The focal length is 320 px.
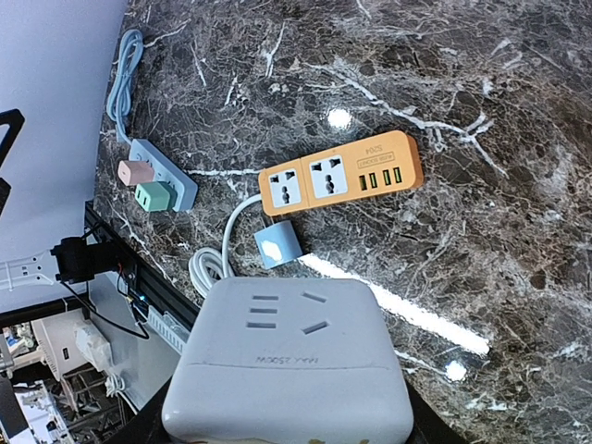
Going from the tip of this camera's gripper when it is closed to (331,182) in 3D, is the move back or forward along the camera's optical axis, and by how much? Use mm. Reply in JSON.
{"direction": "forward", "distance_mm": 191}

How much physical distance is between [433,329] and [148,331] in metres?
0.53

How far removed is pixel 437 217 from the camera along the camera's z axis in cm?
25.7

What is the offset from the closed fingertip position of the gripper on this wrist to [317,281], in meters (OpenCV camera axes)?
(0.009, -0.033, 0.008)

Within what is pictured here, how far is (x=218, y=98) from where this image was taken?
1.282 ft

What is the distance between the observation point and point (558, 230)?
0.639 feet

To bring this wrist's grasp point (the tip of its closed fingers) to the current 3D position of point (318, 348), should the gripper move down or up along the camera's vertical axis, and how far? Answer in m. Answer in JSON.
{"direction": "up", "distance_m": 0.020}

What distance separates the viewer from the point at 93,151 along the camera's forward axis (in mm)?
674

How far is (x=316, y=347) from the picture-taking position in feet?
0.25

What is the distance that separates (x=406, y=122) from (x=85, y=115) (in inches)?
27.74

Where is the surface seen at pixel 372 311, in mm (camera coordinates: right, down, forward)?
(25, 26, 90)

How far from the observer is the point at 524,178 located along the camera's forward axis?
0.21m

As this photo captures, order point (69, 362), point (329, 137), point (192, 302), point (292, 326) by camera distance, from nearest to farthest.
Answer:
point (292, 326)
point (329, 137)
point (192, 302)
point (69, 362)

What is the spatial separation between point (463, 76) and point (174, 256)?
0.46 metres

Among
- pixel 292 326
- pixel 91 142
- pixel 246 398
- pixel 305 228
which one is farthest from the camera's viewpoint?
pixel 91 142

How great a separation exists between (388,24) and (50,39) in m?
0.68

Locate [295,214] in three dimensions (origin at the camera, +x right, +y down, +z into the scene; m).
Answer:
(0.009, -0.009, 0.344)

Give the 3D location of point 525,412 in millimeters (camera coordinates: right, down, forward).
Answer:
(235, 186, 212)

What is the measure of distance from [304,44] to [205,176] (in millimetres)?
215

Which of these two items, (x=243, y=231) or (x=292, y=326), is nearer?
(x=292, y=326)

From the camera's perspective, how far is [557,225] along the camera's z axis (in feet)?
0.64

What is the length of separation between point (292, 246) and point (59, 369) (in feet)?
3.13

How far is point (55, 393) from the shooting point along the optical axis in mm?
2396

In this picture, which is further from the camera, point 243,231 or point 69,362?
point 69,362

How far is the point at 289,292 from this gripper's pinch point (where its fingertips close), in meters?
0.03

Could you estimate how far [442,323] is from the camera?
10.33 inches

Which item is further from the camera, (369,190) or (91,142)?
(91,142)
